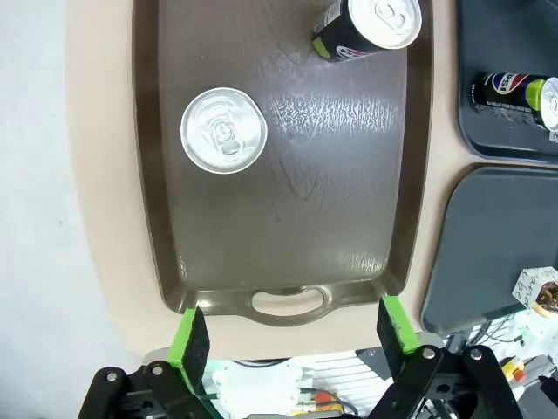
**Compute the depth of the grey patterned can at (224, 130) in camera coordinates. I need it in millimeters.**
Maybe 181 millimeters.

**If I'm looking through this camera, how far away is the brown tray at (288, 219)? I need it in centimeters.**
About 33.5 centimeters.

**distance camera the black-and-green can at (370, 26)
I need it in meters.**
It's about 0.164 meters away.

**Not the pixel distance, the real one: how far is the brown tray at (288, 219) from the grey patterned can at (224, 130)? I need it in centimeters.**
roughly 16.9 centimeters

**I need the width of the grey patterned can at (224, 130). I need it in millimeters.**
I'd put it at 52 millimeters.

